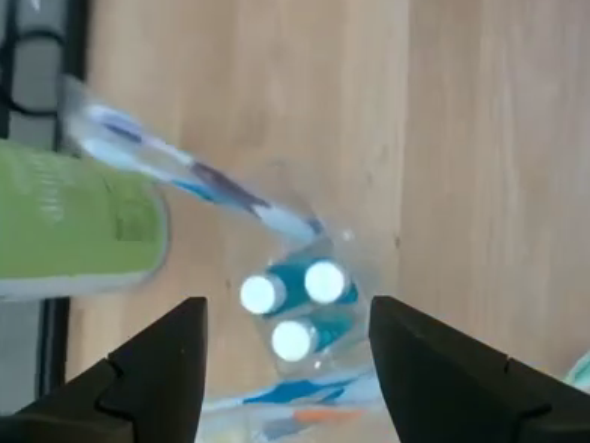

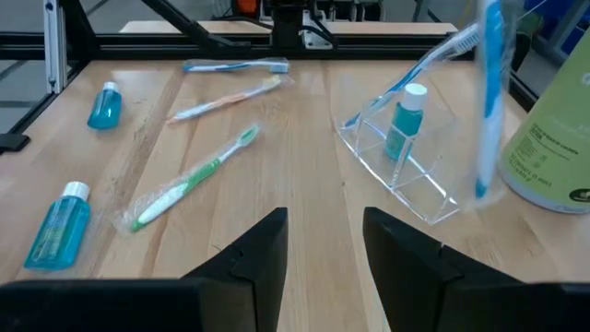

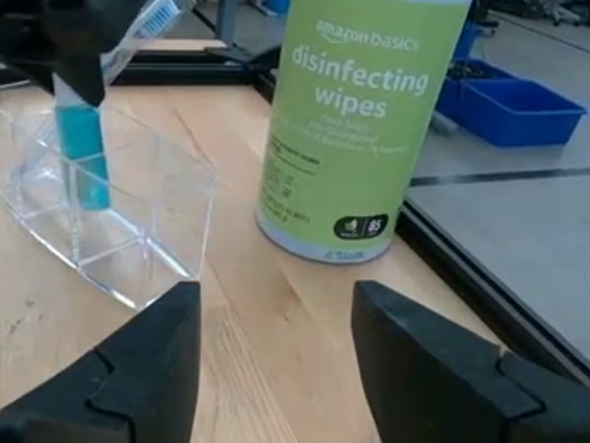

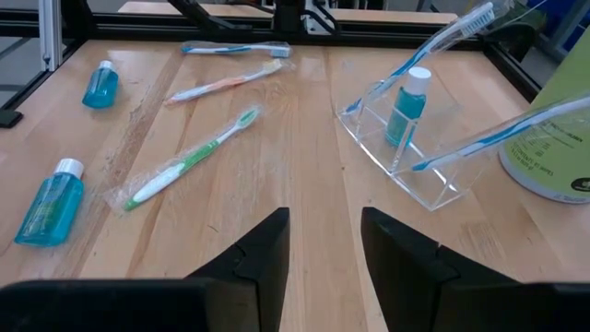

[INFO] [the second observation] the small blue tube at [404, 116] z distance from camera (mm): 317
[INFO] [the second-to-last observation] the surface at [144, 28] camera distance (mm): 343
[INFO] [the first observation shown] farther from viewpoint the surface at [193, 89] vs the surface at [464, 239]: surface at [193, 89]
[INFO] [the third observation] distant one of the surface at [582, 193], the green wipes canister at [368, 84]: surface at [582, 193]
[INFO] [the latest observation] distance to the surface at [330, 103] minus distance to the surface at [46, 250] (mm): 165
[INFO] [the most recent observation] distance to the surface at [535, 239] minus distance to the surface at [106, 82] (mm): -118
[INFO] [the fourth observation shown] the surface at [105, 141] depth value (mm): 354
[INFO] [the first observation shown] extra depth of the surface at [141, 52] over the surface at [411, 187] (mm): 80
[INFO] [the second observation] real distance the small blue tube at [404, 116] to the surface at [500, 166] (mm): 141
